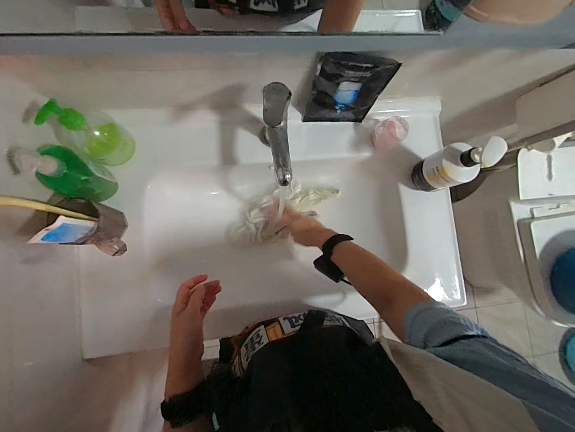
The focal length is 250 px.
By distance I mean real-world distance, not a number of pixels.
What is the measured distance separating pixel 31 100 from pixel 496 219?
150.0 centimetres

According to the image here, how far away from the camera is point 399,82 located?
1.996ft

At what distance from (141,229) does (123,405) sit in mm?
407

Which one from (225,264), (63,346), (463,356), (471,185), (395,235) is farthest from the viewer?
(471,185)

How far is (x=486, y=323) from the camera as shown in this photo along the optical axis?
55.94 inches

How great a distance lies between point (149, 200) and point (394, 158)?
1.746 ft

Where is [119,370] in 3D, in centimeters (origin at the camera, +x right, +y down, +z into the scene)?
(-37.0, 34.0, 55.0)

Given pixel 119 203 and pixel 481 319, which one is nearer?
pixel 119 203

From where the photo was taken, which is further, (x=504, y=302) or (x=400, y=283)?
(x=504, y=302)

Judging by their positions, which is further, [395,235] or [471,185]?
[471,185]

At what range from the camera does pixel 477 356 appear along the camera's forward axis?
234mm

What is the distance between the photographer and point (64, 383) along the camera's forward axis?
1.368ft

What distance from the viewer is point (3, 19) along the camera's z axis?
372 mm

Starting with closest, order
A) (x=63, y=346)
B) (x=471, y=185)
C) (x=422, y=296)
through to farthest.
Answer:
(x=422, y=296)
(x=63, y=346)
(x=471, y=185)

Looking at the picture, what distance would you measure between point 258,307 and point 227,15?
2.234 feet

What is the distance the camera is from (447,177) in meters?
0.47

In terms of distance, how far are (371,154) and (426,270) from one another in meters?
0.32

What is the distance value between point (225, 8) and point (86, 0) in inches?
12.03

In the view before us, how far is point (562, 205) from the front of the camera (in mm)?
998

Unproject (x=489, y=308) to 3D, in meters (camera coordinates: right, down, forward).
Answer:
(1.135, 0.522, 1.409)

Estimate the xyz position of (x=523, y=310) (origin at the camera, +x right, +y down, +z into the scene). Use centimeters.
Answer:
(126.6, 50.5, 134.1)

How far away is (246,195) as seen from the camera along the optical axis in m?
0.67

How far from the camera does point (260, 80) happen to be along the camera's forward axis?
18.39 inches
